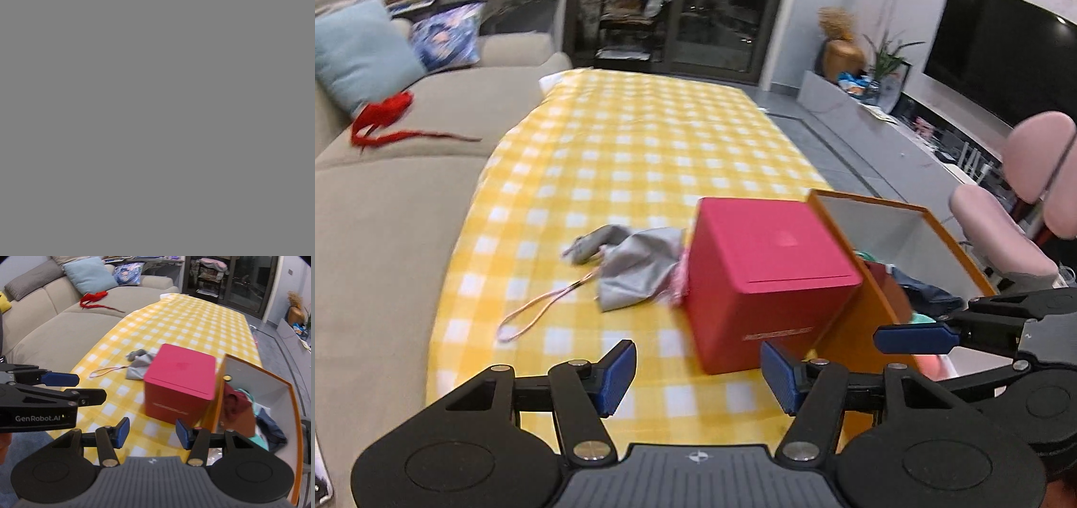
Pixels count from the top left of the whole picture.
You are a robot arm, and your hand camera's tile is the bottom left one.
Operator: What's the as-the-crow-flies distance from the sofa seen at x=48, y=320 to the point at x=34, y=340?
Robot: 32.9 cm.
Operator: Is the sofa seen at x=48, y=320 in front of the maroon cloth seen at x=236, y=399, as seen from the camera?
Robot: No.
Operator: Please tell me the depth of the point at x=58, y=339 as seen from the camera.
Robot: 53.2 cm.
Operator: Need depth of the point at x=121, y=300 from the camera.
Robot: 82.5 cm.
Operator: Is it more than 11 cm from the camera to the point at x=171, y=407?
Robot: Yes.
